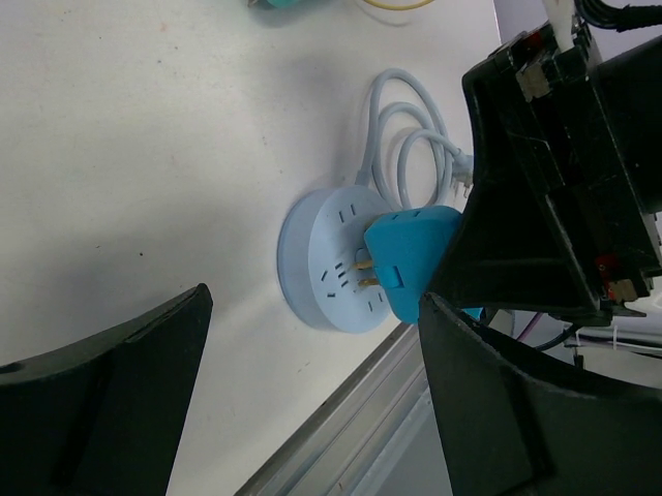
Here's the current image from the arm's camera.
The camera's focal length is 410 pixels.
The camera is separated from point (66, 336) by 172 millimeters.
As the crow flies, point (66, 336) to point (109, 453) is 111 millimeters.
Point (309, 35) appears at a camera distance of 284 millimeters.
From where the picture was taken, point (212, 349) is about 222 millimeters away.
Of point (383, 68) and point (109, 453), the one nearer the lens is point (109, 453).
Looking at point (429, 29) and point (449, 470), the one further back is point (429, 29).
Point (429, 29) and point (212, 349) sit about 377 millimeters from each other.
